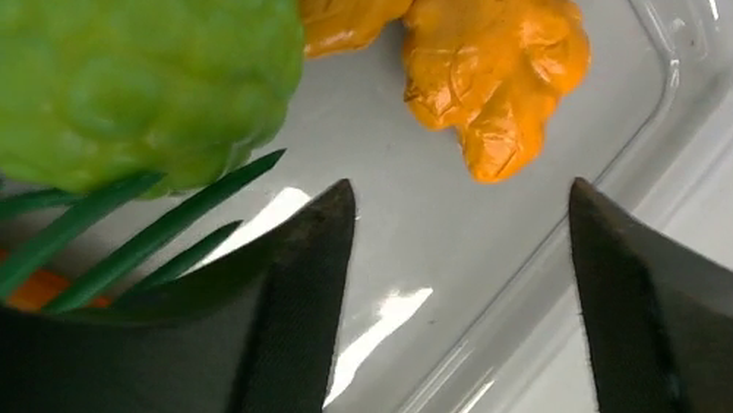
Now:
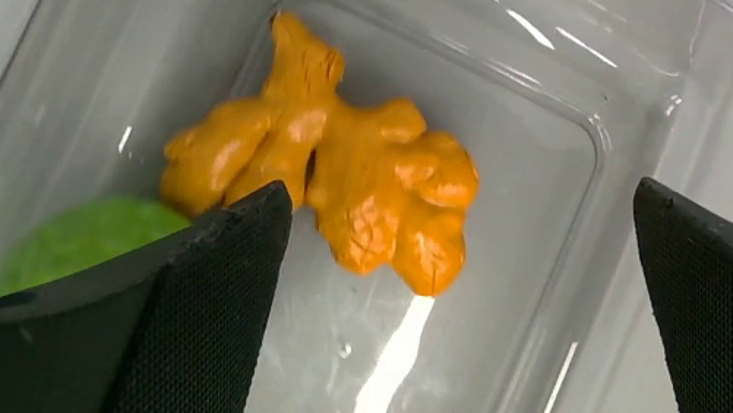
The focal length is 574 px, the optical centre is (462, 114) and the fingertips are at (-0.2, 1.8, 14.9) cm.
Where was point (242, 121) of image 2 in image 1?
out of view
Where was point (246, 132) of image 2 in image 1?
out of view
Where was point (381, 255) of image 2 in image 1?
[464, 112]
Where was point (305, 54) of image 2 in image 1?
out of view
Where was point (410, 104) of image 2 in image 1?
out of view
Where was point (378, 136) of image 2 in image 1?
out of view
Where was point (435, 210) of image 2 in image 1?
[540, 84]
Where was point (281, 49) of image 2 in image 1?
out of view
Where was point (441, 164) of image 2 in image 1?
[568, 36]
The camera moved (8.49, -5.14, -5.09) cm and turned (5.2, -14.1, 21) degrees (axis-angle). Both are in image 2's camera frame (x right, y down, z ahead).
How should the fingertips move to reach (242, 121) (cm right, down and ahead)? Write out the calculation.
Same point in image 1: out of view, so can't triangulate
Depth ≈ 22.4 cm
Right of the camera = (x − centre x) × depth / focal length = (242 − 462) × 22.4 / 574 = -8.6 cm
Down from the camera = (y − centre y) × depth / focal length = (121 − 114) × 22.4 / 574 = 0.3 cm
Offset = (right, down, depth) − fingertips = (-8.6, 0.3, 22.4) − (-0.2, 1.8, 14.9) = (-8.4, -1.5, 7.5) cm
Would the fingertips close on that exact spot? no
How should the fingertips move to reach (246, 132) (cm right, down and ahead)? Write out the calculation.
Same point in image 1: out of view, so can't triangulate
Depth ≈ 22.4 cm
Right of the camera = (x − centre x) × depth / focal length = (246 − 462) × 22.4 / 574 = -8.4 cm
Down from the camera = (y − centre y) × depth / focal length = (132 − 114) × 22.4 / 574 = 0.7 cm
Offset = (right, down, depth) − fingertips = (-8.4, 0.7, 22.4) − (-0.2, 1.8, 14.9) = (-8.2, -1.1, 7.5) cm
Would the fingertips close on that exact spot? no
